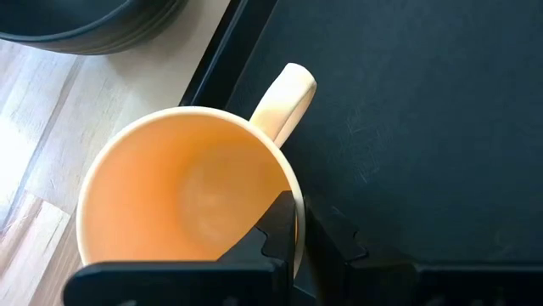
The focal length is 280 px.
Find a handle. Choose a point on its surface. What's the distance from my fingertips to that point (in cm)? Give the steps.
Where the fingertips would meet: pixel (299, 204), depth ~ 11.0 cm
Handle: pixel (287, 98), depth ~ 11.9 cm
Forward = object depth - fingertip depth = 11.9 - 11.0 = 0.9 cm
Right of the fingertips ~ -0.4 cm
Down from the fingertips ~ -4.4 cm
Total distance = sqrt(forward**2 + right**2 + down**2) = sqrt(0.9**2 + (-0.4)**2 + (-4.4)**2) = 4.5 cm
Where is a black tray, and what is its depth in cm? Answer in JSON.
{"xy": [413, 145], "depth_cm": 19.1}
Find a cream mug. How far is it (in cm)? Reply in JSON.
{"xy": [189, 175], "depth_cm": 14.5}
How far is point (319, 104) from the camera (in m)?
0.20
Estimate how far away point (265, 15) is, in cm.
19.6
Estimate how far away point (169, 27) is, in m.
0.21
